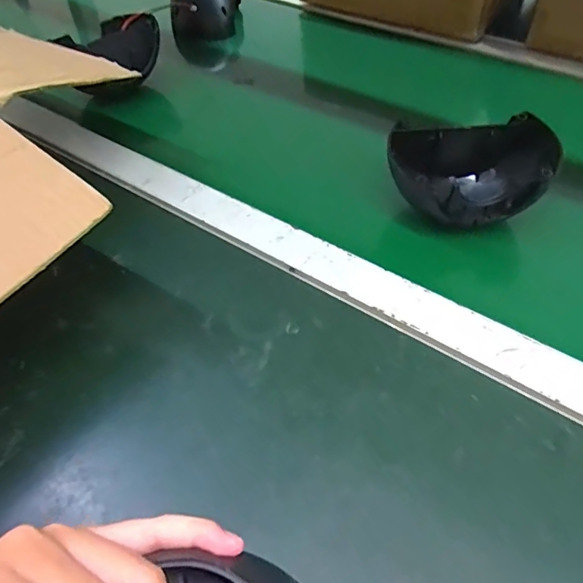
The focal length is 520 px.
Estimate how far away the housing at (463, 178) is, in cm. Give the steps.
Edges: (389, 171), (562, 153)
True span ≈ 14.8 cm
Span in pixels = √((562 - 389)² + (171 - 153)²) = 174 px
Distance = focal length × true span / span in pixels = 520 × 14.8 / 174 = 44.2 cm
